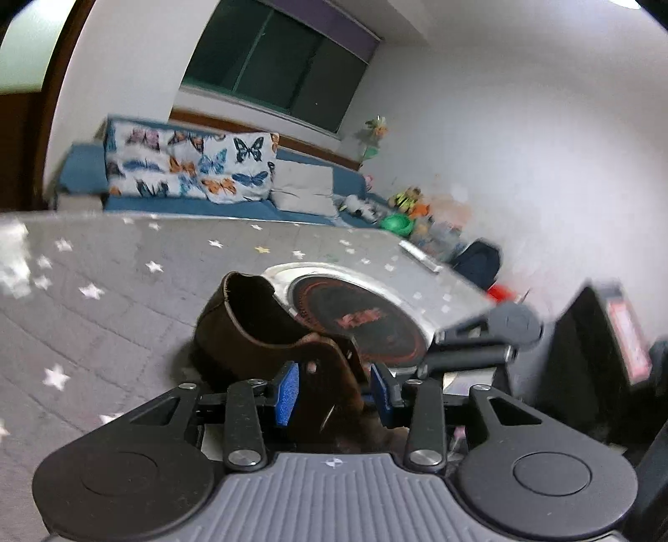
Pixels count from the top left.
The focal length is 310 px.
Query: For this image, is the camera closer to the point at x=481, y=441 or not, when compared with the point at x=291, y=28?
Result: Yep.
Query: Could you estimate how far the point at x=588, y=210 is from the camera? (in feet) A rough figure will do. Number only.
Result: 5
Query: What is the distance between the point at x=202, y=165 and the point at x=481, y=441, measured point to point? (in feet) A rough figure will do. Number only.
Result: 6
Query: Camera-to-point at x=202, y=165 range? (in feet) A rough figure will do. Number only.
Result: 5
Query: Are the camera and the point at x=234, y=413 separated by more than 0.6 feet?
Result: Nope.
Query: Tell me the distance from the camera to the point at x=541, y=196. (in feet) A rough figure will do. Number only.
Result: 6
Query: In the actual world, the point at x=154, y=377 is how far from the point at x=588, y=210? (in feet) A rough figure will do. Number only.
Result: 8
